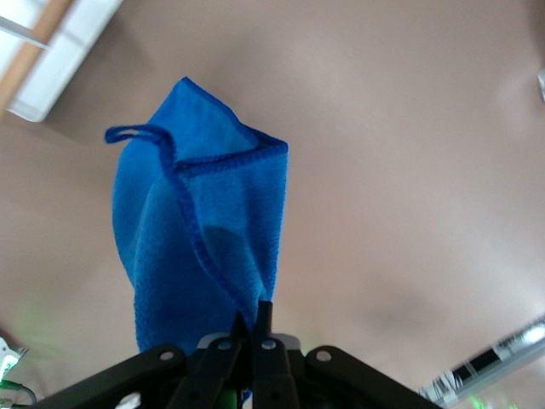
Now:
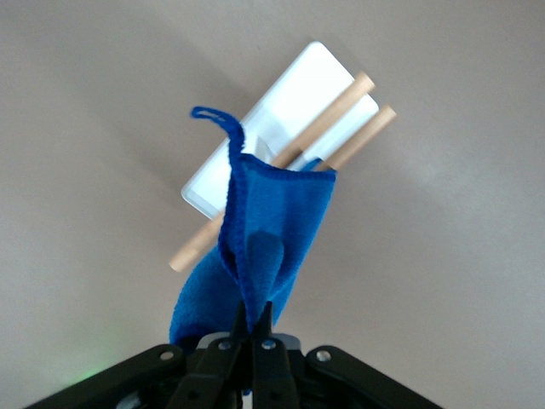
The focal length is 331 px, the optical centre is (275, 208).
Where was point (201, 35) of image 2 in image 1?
out of view
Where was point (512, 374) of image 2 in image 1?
[357, 239]
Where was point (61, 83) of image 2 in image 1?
out of view
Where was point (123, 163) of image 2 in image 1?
out of view
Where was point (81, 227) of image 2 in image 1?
out of view
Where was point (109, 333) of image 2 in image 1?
out of view
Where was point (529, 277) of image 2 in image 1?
[360, 145]
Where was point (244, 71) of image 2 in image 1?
out of view
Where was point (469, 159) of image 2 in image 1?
[286, 12]
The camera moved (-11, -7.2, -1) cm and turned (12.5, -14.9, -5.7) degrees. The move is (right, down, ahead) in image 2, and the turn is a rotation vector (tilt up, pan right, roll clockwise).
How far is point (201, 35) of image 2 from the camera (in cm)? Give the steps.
Same point in image 1: out of view, so can't triangulate
Estimated depth ~ 34.4 cm
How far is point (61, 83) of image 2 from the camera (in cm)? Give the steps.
Same point in image 1: out of view, so can't triangulate
Estimated depth ~ 36.1 cm
